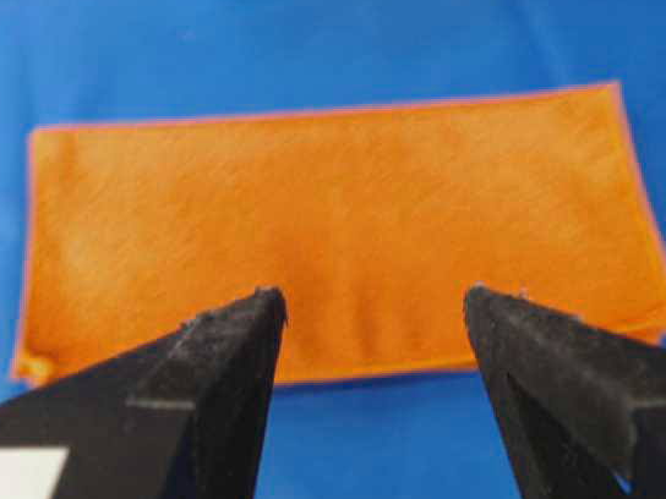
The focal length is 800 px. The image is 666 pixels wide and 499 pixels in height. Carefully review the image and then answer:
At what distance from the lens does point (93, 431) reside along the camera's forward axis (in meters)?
0.083

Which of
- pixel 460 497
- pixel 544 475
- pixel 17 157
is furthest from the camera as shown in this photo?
pixel 17 157

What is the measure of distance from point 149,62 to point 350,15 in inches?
4.63

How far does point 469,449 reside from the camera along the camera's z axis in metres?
0.331

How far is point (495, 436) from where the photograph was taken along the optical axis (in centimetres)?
33.4

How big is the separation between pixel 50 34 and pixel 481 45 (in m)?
0.244

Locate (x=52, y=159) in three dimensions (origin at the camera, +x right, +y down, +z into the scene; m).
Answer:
(-0.140, -0.045, 0.397)

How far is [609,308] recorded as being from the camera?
0.358 m

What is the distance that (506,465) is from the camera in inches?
12.90

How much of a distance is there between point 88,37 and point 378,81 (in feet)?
0.549

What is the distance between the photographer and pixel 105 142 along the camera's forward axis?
399 mm

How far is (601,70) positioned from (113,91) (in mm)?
266

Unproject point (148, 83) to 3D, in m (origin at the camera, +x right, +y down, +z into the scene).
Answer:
(-0.101, -0.091, 0.437)

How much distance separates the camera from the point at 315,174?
389 millimetres

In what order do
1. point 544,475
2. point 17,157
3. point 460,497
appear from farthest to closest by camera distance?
point 17,157
point 460,497
point 544,475

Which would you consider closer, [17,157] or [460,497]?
[460,497]

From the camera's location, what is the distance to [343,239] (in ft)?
1.222

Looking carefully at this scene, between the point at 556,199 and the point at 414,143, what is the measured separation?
0.247 feet

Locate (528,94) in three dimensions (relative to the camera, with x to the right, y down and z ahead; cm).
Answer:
(10.5, -8.3, 43.0)

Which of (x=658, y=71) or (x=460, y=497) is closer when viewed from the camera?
(x=460, y=497)

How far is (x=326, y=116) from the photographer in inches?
16.00

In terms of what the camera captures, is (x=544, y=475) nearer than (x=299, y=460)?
Yes

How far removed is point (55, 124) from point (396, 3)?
20.4cm
